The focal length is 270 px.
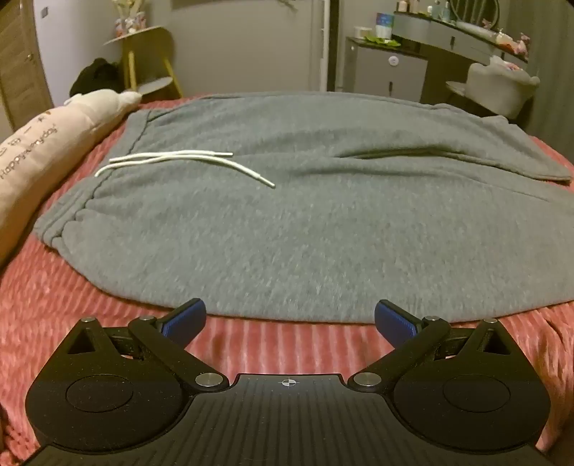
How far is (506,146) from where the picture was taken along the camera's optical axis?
0.379 meters

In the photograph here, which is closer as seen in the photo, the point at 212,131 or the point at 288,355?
the point at 288,355

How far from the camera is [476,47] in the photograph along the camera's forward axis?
0.893 metres

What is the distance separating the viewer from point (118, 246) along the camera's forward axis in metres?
0.236

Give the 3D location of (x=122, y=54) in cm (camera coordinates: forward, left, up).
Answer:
(131.8, 121.3, 133.2)

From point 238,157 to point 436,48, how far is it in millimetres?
1385

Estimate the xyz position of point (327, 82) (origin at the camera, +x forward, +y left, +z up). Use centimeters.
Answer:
(135.1, -22.5, 88.9)

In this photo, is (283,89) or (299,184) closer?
(299,184)

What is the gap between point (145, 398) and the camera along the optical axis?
1.96 inches

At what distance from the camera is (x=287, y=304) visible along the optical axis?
0.205 meters

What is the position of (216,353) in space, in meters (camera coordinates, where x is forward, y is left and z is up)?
(0.178, 0.053, -0.086)

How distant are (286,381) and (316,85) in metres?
1.876

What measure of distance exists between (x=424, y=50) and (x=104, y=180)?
1.498 m

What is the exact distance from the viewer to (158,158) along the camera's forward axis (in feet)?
1.062

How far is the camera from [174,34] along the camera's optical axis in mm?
1338

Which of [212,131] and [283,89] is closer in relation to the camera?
[212,131]

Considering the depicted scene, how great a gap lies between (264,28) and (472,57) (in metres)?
1.290

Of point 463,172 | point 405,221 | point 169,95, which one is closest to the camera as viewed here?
point 405,221

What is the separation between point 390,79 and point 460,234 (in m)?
1.255

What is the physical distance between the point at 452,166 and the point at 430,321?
0.329 m

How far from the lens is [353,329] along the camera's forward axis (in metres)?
0.191

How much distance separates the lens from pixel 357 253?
236mm

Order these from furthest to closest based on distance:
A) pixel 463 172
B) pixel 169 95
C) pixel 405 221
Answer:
pixel 169 95
pixel 463 172
pixel 405 221
